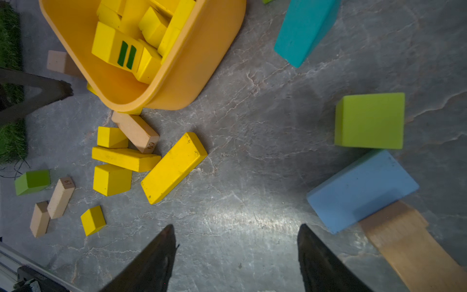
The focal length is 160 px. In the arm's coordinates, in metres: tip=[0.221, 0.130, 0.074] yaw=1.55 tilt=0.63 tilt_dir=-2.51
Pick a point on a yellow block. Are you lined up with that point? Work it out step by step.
Yellow block: pixel (187, 153)
Going straight down, the gripper lands at: (262, 201)
Error right in the image ≈ -0.075 m
Error up in the image ≈ 0.041 m
Image right, in the arm's axes = (cos(yaw), sin(yaw)) = (cos(1.55), sin(1.55)) = (0.021, 1.000)
Image up, in the arm's axes = (-sin(yaw), cos(yaw)) = (-1.000, 0.021)
Move = error right × image right + error up × image up = -0.075 × (0.021, 1.000) + 0.041 × (-1.000, 0.021) = (-0.043, -0.074) m
Goal = tip + move = (0.221, 0.130) + (-0.043, -0.074) = (0.178, 0.056) m
Length of the move = √((-0.043)² + (-0.074)²) = 0.086 m
Lined up (within 0.02 m)? 0.086 ≥ 0.02, so no
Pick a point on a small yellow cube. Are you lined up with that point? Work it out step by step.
Small yellow cube: pixel (112, 138)
Going straight down, the gripper lands at: (262, 201)
Error right in the image ≈ -0.191 m
Error up in the image ≈ 0.057 m
Image right, in the arm's axes = (cos(yaw), sin(yaw)) = (cos(1.55), sin(1.55)) = (0.021, 1.000)
Image up, in the arm's axes = (-sin(yaw), cos(yaw)) = (-1.000, 0.021)
Move = error right × image right + error up × image up = -0.191 × (0.021, 1.000) + 0.057 × (-1.000, 0.021) = (-0.061, -0.190) m
Goal = tip + move = (0.221, 0.130) + (-0.061, -0.190) = (0.160, -0.060) m
Length of the move = √((-0.061)² + (-0.190)²) = 0.200 m
Lined up (within 0.02 m)? 0.200 ≥ 0.02, so no
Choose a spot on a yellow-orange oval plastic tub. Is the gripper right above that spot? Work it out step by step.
Yellow-orange oval plastic tub: pixel (211, 28)
Going straight down, the gripper lands at: (262, 201)
Error right in the image ≈ -0.027 m
Error up in the image ≈ 0.130 m
Image right, in the arm's axes = (cos(yaw), sin(yaw)) = (cos(1.55), sin(1.55)) = (0.021, 1.000)
Image up, in the arm's axes = (-sin(yaw), cos(yaw)) = (-1.000, 0.021)
Move = error right × image right + error up × image up = -0.027 × (0.021, 1.000) + 0.130 × (-1.000, 0.021) = (-0.131, -0.024) m
Goal = tip + move = (0.221, 0.130) + (-0.131, -0.024) = (0.090, 0.106) m
Length of the move = √((-0.131)² + (-0.024)²) = 0.133 m
Lined up (within 0.02 m)? 0.133 ≥ 0.02, so no
